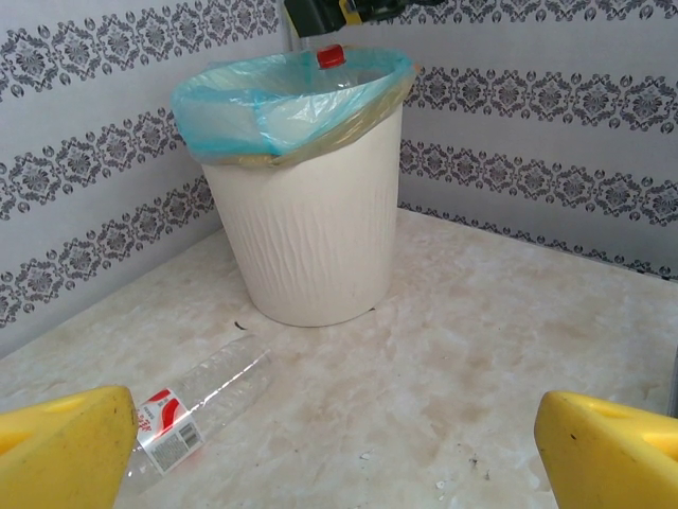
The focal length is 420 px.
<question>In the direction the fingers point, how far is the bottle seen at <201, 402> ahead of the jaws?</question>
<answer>9 inches.</answer>
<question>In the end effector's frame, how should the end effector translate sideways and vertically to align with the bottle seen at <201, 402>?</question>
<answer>5 inches to the left, 9 inches down.</answer>
